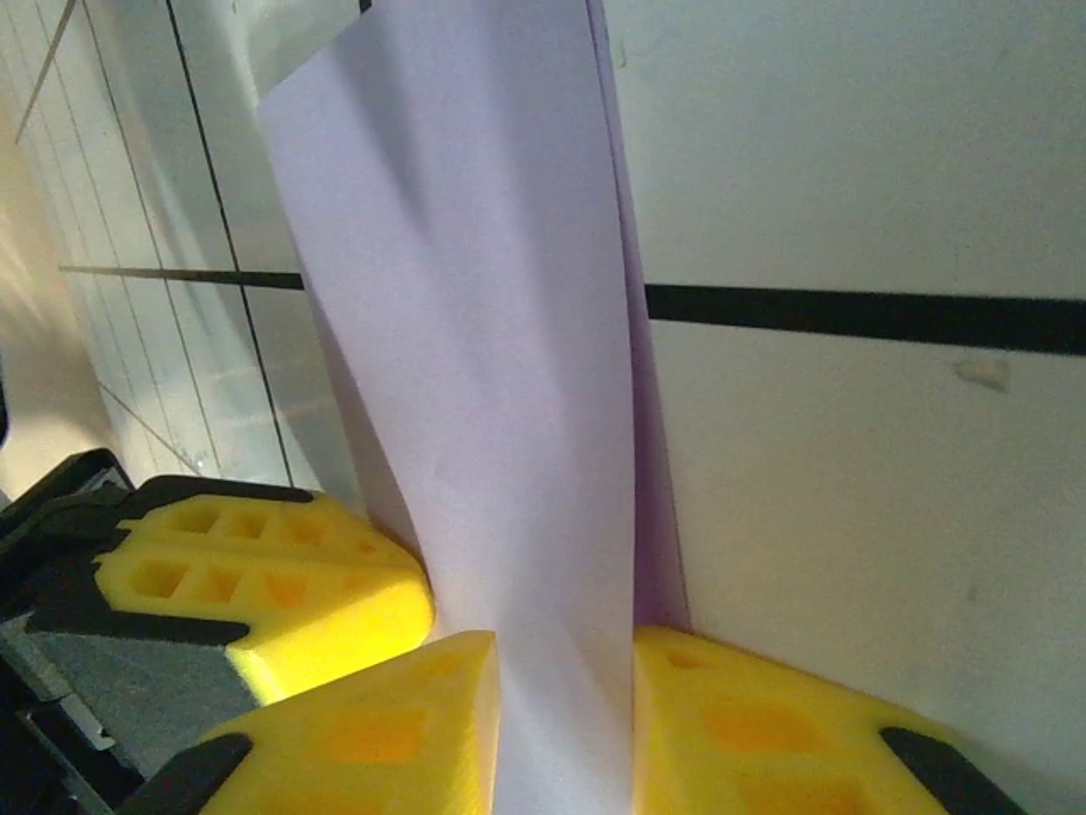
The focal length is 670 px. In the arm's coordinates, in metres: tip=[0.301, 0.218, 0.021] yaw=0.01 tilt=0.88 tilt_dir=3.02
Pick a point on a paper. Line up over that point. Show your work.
Paper: pixel (475, 340)
Going straight down, the gripper lands at: (612, 629)
Gap right in the picture ≈ -0.028 m
Gap up in the picture ≈ 0.039 m
Picture right, in the arm's axes = (cos(yaw), sin(yaw)) = (cos(0.01), sin(0.01)) = (1.000, 0.010)
Picture up, in the arm's axes = (-sin(yaw), cos(yaw)) = (-0.010, 1.000)
Move = gap right · picture right + gap up · picture up = -0.028 · (1.000, 0.010) + 0.039 · (-0.010, 1.000) = (-0.028, 0.039) m
New position = tip + move = (0.301, 0.218) + (-0.028, 0.039) = (0.273, 0.257) m
Distance to move = √((-0.028)² + 0.039²) = 0.048 m
Already lined up (within 0.02 m)? 0.048 ≥ 0.02, so no
